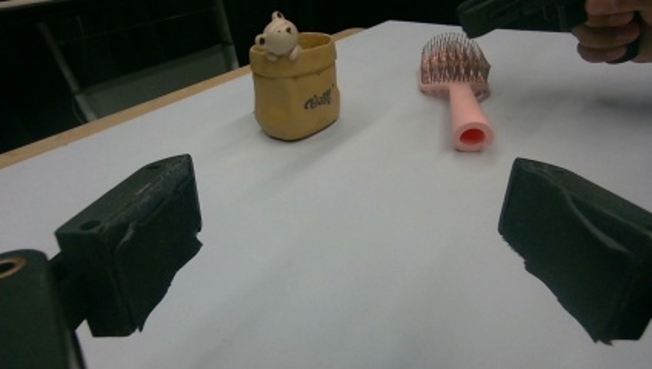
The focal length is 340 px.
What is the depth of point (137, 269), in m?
0.070
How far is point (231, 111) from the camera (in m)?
0.386
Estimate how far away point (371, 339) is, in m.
0.153
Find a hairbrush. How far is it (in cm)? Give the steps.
Pixel: (454, 74)
Edges: (425, 93), (488, 90)
Size in the image = √((488 − 425)² + (93 − 90)²) = 63 px
True size ≈ 6.5 cm
Depth = focal length × true size / size in the image = 340 × 6.5 / 63 = 35.1 cm
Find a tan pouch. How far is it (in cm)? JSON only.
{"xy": [296, 83], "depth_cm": 28.1}
